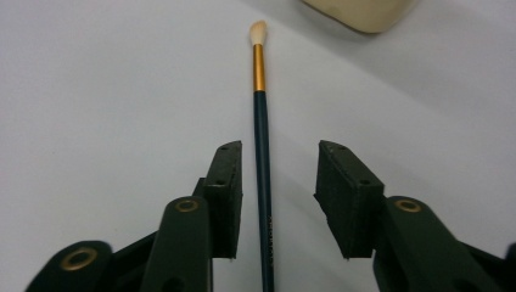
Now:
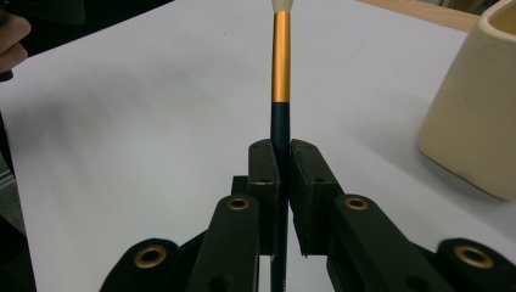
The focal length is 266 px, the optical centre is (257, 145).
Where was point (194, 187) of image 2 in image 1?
[17, 73]
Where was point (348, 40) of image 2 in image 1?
out of view
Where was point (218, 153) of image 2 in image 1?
[50, 28]
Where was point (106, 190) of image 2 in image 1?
out of view
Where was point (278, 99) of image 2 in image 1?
moved
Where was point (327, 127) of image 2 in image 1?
out of view
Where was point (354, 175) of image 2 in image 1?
[218, 31]
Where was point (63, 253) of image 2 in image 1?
out of view
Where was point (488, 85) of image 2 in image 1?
out of view
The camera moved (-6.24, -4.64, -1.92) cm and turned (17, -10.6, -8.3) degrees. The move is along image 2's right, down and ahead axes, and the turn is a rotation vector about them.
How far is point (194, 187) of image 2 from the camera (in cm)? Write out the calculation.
Same point in image 1: (17, 73)
Lens distortion: small
Without the rotation = (17, 73) rotated by (-17, 10.6, 8.3) degrees = (107, 132)
Parallax in x = 107 - 194 = -87 px
Pixels from centre = 107 - 257 = -150 px
Depth = (focal length × move right - pixels from centre × move ahead) / parallax = (266 × (-6.24) - (-150) × (-1.92)) / (-87) = (-1659.84 - 288) / (-87) = -1947.84 / (-87) = 22.4 cm
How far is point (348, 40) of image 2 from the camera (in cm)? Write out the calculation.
Same point in image 1: out of view, so can't triangulate
Depth ≈ 34.3 cm
